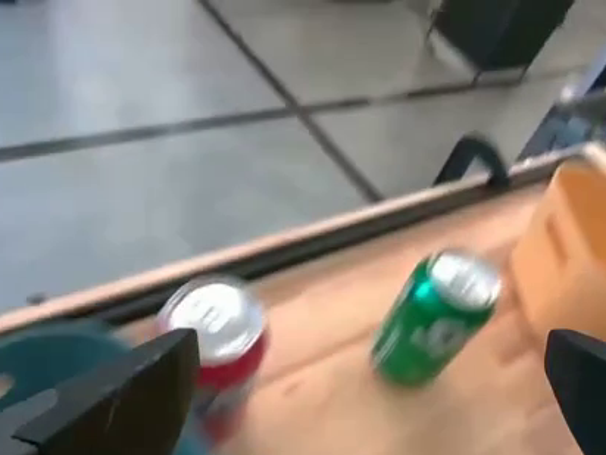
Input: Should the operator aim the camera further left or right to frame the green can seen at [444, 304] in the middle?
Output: right
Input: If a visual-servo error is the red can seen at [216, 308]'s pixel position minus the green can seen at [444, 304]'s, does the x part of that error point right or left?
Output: left
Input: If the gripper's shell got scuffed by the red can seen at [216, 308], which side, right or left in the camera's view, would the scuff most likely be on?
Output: left
